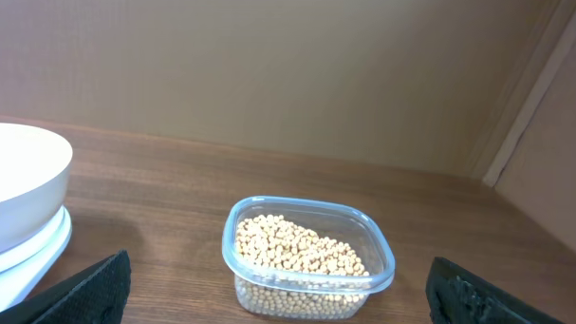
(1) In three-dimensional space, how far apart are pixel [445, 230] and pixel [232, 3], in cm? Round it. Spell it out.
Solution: fifty-one centimetres
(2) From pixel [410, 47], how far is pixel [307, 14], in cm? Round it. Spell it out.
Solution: twenty centimetres
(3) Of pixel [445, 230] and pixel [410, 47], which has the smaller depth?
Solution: pixel [445, 230]
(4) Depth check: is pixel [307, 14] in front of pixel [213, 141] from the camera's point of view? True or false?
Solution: true
